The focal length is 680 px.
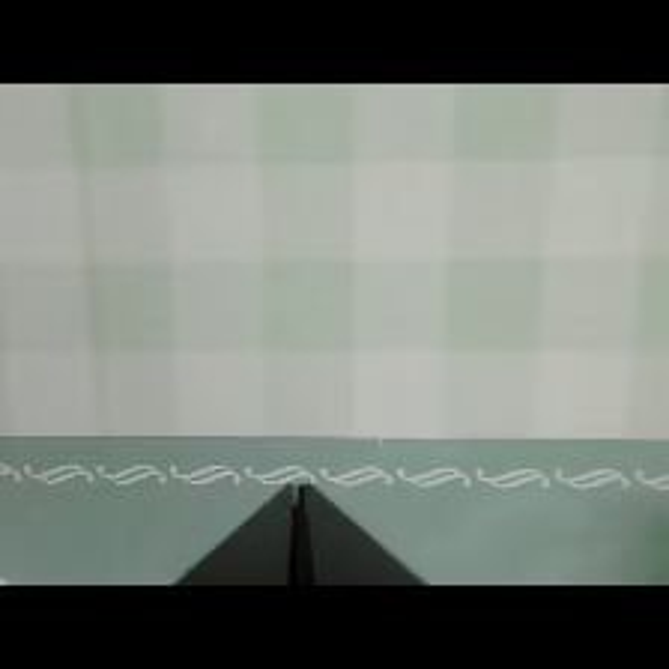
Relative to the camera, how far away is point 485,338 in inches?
12.37

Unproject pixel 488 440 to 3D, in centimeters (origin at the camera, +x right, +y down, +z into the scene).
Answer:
(9.4, 3.3, 32.7)

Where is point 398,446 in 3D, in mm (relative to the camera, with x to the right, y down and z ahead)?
(52, 36, 330)

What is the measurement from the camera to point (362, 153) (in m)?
0.296

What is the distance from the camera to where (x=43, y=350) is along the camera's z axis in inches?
12.95

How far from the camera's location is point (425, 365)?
1.046ft

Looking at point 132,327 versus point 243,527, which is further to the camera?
point 132,327

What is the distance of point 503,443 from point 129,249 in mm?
197

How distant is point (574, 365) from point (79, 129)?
24.6 centimetres

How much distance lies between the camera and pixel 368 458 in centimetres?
33.2

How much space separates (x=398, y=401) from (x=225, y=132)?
14.5 cm

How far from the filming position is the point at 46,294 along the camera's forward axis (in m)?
0.321

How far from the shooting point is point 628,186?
0.962 feet

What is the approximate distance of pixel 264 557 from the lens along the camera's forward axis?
0.142 m

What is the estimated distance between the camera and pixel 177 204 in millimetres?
306

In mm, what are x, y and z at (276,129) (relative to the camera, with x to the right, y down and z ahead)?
(-6, -104, 295)

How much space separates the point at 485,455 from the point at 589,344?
0.070 m

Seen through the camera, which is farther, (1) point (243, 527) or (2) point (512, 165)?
(2) point (512, 165)

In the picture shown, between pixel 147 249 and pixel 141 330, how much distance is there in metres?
0.038

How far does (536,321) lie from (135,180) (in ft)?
0.626
